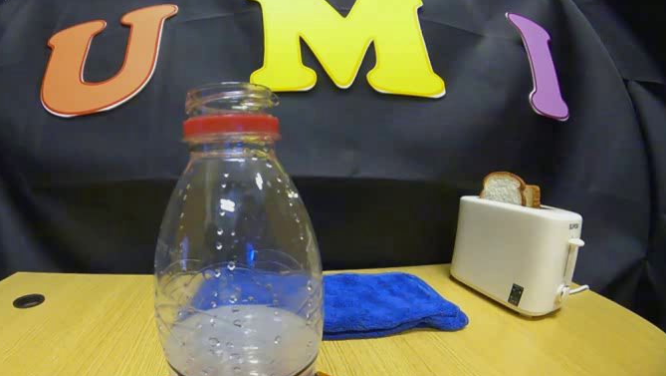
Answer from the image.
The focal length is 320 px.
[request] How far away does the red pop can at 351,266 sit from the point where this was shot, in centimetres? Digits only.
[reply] Not visible
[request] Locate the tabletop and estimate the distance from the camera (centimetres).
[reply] 11,364, 13.3 cm
